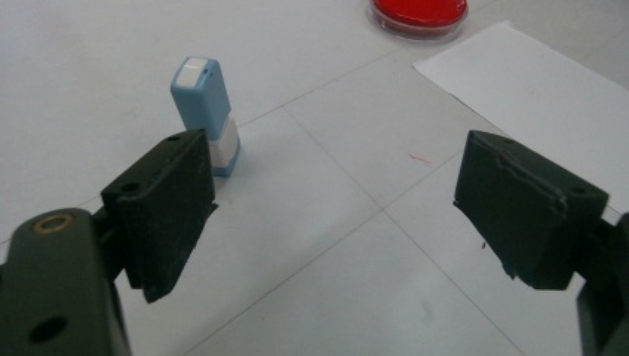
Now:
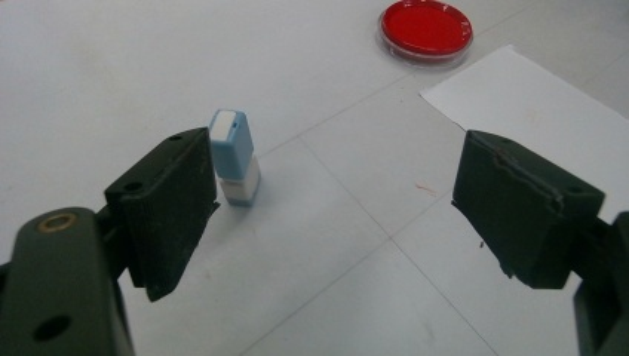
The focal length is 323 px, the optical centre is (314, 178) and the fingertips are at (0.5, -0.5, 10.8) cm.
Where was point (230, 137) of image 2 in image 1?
[199, 84]
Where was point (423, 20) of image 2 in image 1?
out of view
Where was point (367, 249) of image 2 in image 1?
[356, 221]
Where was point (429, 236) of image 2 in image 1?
[425, 208]
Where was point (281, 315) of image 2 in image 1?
[258, 291]
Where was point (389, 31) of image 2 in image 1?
[380, 4]
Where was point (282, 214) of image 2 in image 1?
[263, 184]
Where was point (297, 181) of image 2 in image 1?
[280, 151]
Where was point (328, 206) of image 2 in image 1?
[314, 177]
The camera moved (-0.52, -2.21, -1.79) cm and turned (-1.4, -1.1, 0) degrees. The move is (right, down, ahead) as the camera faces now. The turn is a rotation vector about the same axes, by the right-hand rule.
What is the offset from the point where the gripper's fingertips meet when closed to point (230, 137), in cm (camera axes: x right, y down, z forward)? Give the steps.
Match in image 1: (199, 84)
Lens distortion: small
Corrected for the turn = (199, 84) rotated by (1.4, 1.1, 0) degrees = (205, 76)
Shift in y = 76 - 137 = -61 px
Pixels from centre = 76 - 178 = -102 px
Depth = (focal length × move down - pixels from centre × move ahead) / shift = (323 × (-2.21) - (-102) × (-1.79)) / (-61) = (-713.83 - 182.58) / (-61) = -896.41 / (-61) = 14.7 cm
Right of the camera = (x - centre x) × depth / focal length = (230 - 314) × 14.7 / 323 = -3.8 cm
Down from the camera = (y - centre y) × depth / focal length = (137 - 178) × 14.7 / 323 = -1.9 cm
Offset = (right, down, depth) - fingertips = (-3.8, -1.9, 14.7) - (0.5, -0.5, 10.8) = (-4.3, -1.4, 3.9) cm
Between the fingers? no
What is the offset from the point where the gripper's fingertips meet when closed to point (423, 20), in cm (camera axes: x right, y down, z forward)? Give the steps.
Match in image 1: out of view, so can't triangulate
Estimated depth ≈ 27.7 cm
Right of the camera ≈ 9.4 cm
Down from the camera ≈ -13.7 cm
Offset = (right, down, depth) - fingertips = (9.4, -13.7, 27.7) - (0.5, -0.5, 10.8) = (8.9, -13.2, 16.9) cm
Between the fingers? no
